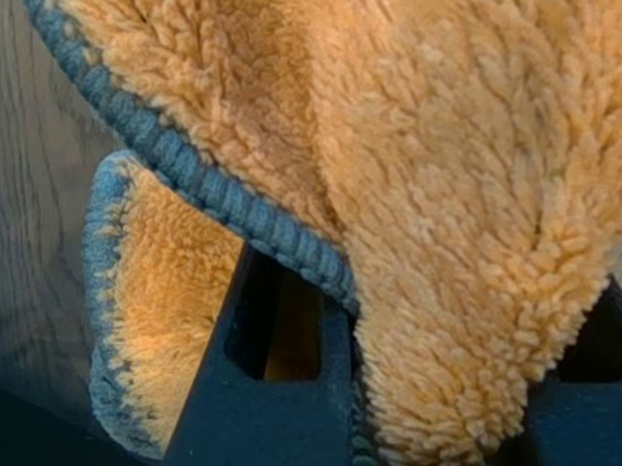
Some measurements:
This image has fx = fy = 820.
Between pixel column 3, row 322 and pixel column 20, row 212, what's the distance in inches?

3.4

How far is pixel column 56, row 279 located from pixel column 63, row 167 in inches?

3.1

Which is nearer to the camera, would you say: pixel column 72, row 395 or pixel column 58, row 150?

pixel column 58, row 150

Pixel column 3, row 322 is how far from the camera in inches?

21.2

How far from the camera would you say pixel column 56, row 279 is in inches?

20.5

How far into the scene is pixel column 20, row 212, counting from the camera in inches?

19.6

